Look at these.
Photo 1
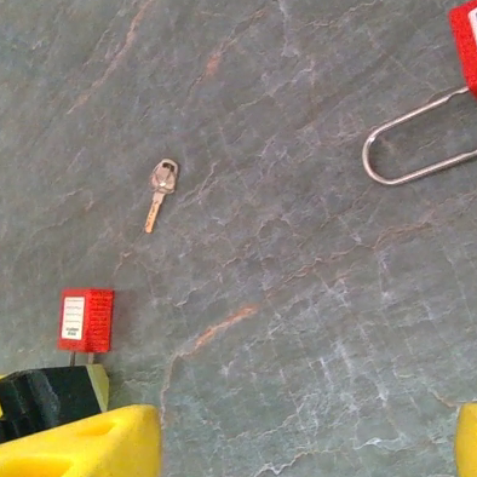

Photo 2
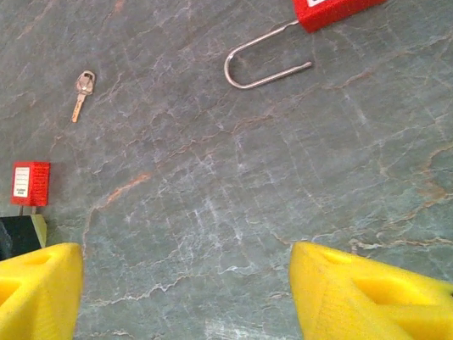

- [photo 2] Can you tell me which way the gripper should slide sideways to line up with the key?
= left
